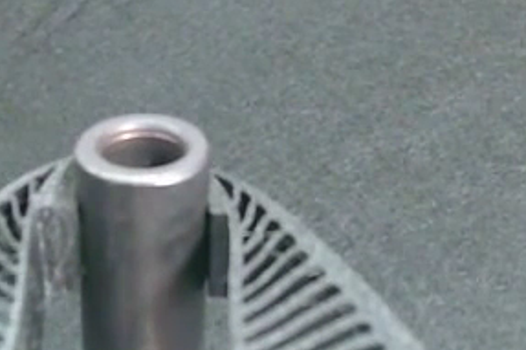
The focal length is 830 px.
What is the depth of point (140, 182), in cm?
11.3
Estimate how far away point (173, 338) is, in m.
0.124
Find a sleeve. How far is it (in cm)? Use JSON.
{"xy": [142, 262], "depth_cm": 11.8}
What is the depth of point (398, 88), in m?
0.222
